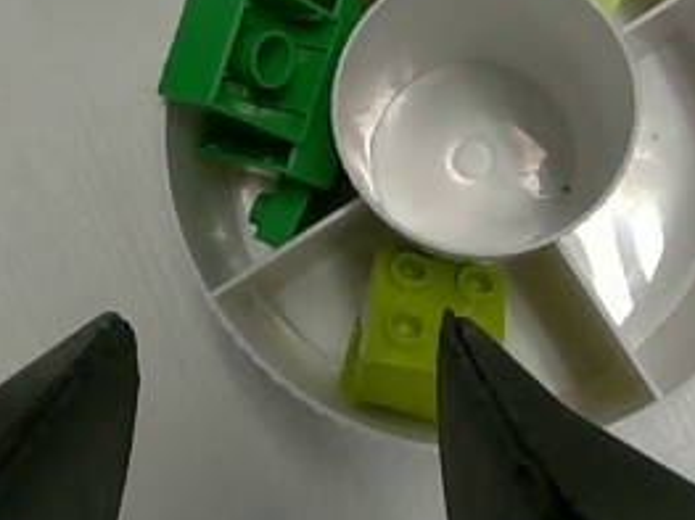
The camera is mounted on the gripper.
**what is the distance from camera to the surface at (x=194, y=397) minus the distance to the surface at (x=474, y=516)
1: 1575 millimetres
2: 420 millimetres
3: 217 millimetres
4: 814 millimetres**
3

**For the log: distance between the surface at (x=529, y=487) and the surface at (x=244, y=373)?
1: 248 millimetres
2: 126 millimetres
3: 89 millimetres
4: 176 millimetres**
1

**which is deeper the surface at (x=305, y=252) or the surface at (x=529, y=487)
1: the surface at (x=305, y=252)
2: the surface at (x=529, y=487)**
1

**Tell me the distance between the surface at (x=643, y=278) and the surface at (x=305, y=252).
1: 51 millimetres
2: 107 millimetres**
2

